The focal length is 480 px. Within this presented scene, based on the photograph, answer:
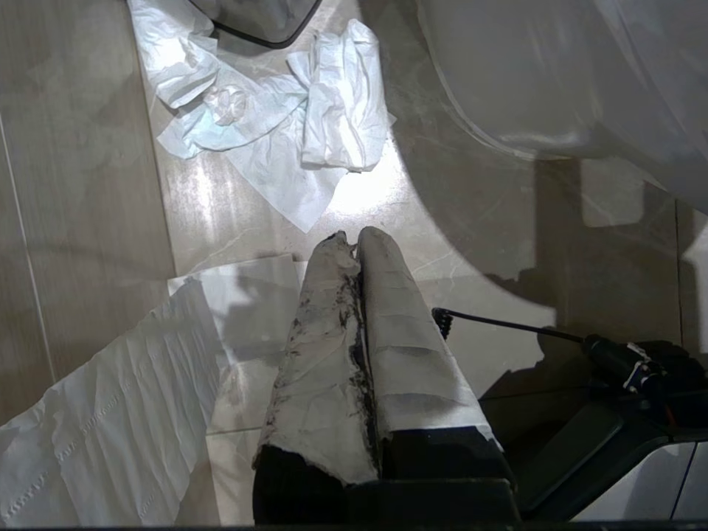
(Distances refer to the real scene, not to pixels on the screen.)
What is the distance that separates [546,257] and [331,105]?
334 millimetres

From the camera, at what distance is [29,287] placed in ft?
0.99

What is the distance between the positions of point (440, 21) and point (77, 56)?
1.206 ft

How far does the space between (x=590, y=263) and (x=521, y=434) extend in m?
0.24

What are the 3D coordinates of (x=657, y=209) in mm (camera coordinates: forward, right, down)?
(636, 379, -70)

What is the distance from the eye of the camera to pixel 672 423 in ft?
1.33

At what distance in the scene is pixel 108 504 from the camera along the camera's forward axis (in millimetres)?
186

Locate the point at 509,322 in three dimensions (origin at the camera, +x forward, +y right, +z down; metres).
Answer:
(0.646, 0.202, 0.075)

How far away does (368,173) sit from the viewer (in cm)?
61.1

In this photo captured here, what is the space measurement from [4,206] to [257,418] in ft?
1.45

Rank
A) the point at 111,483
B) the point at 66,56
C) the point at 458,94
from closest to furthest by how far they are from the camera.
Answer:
the point at 111,483
the point at 66,56
the point at 458,94

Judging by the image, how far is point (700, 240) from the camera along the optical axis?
64.8 centimetres

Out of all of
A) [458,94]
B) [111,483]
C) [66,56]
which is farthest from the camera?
[458,94]

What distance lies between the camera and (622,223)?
2.090ft

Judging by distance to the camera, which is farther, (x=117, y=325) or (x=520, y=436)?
(x=520, y=436)

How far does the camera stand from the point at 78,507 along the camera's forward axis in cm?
16.6

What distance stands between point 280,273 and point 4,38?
386 millimetres

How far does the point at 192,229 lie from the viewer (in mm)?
605

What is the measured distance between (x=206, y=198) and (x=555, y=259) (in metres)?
0.46

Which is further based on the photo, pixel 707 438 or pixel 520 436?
pixel 520 436

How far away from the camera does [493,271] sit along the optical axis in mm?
636

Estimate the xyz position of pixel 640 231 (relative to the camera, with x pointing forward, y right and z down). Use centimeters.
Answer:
(63.9, 36.1, -4.2)

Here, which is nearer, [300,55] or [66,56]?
[66,56]
